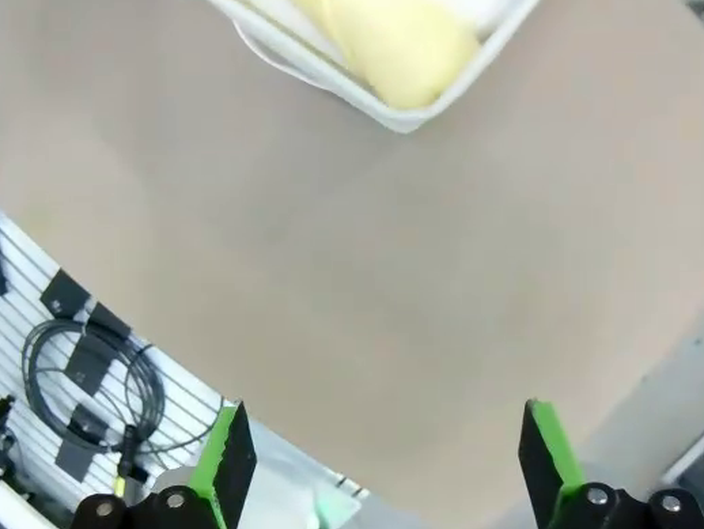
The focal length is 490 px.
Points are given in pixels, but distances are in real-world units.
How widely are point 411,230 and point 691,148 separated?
0.29m

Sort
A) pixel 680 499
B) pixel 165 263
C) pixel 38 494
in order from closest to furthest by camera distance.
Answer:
pixel 680 499 < pixel 165 263 < pixel 38 494

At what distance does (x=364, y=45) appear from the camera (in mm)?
312

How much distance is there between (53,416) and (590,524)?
2.587 ft

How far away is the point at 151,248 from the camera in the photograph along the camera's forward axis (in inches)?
17.31

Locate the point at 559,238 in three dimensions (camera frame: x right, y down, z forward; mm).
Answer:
(187, -24, 419)

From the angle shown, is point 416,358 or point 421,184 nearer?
point 421,184

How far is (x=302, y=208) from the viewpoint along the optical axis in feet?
1.39

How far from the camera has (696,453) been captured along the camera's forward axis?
1418 millimetres

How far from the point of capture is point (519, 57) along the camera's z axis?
0.38 metres

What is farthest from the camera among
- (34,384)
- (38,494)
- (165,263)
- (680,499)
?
(38,494)

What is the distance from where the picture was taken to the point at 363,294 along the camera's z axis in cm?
44.1

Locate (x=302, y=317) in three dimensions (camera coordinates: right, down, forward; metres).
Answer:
(-0.046, 0.048, 0.450)

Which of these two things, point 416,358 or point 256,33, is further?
point 416,358

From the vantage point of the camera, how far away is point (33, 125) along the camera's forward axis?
0.41 m

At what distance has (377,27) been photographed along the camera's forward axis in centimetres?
30.2

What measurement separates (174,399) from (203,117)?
41.7 centimetres

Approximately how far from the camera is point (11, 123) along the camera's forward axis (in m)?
0.41

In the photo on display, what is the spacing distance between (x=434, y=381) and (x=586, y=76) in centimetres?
31.7

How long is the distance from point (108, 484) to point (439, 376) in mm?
597

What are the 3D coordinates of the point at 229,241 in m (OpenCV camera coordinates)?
(-0.111, -0.021, 0.434)

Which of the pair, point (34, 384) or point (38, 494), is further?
point (38, 494)

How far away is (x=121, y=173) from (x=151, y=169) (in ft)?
0.11
